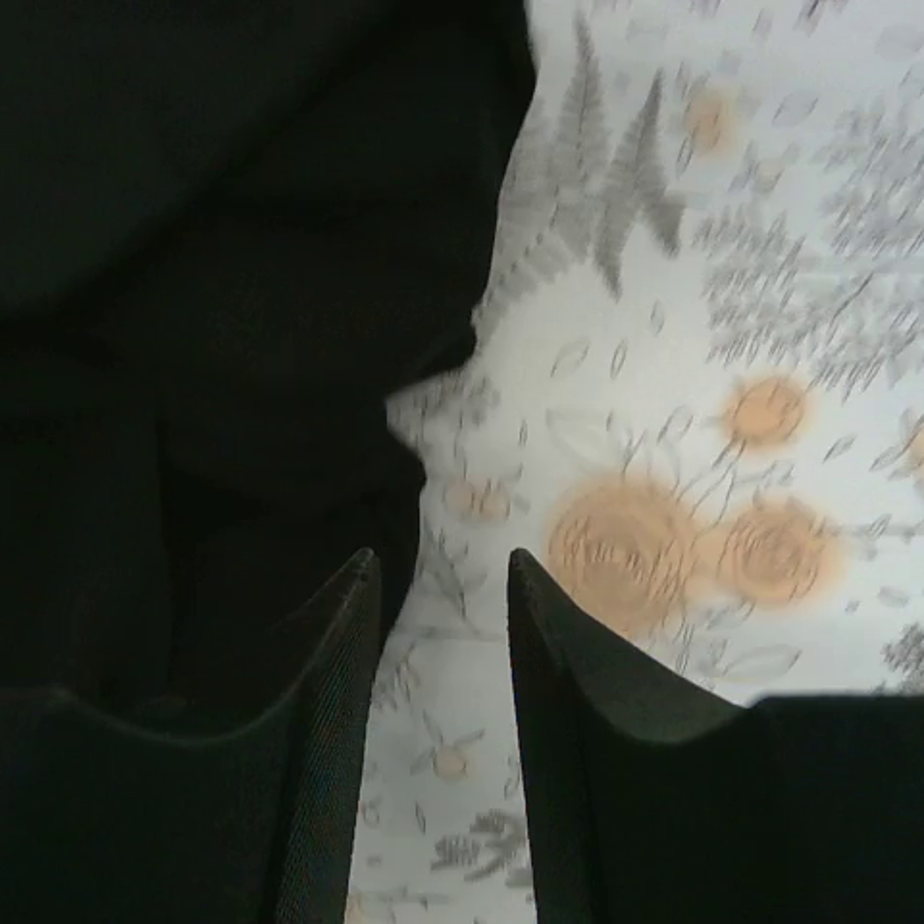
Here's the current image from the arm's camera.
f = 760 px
Quick sanity check: is the black cloth at column 154, row 239 closer than 20 centimeters to the end effector tips? Reply YES or NO.
Answer: YES
